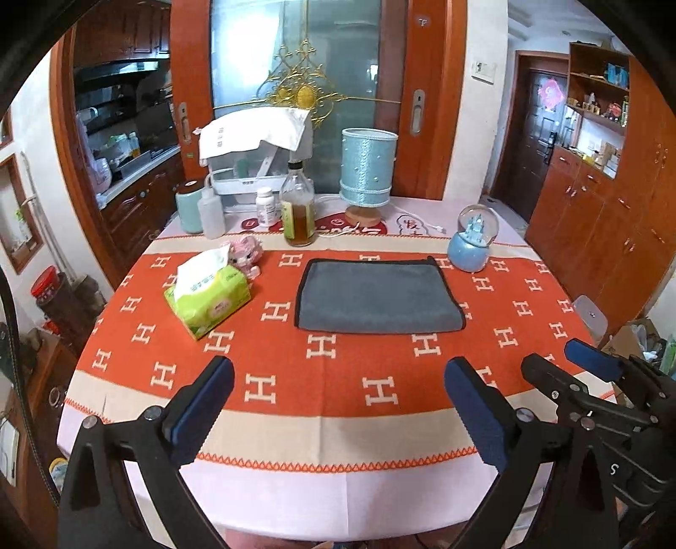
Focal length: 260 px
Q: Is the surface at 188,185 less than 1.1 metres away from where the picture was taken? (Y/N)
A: Y
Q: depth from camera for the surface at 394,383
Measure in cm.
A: around 35.7 centimetres
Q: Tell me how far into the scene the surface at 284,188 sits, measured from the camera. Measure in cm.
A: around 51.1 centimetres
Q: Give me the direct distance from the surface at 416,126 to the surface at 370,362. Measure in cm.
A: around 73.2 centimetres
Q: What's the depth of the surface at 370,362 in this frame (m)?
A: around 0.384 metres
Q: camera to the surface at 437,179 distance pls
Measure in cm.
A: around 80.2 centimetres
